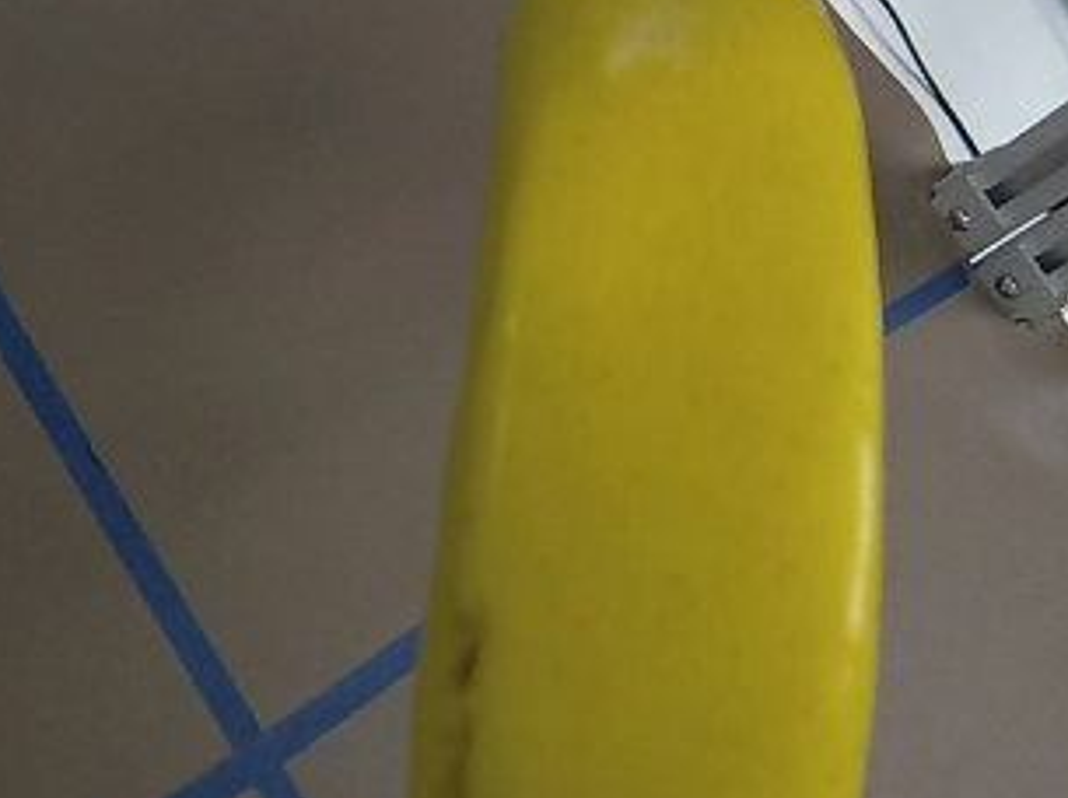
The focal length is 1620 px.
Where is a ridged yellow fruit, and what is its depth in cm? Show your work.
Pixel: (642, 729)
Opposite edges: (450, 475), (875, 520)
Span in pixels = √((875 − 450)² + (520 − 475)²) = 427 px
Real span ≈ 3.1 cm
Distance = focal length × real span / span in pixels = 1620 × 3.1 / 427 = 11.8 cm
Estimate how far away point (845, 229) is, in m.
0.127
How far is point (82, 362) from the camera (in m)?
0.471
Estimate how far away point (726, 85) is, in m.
0.130
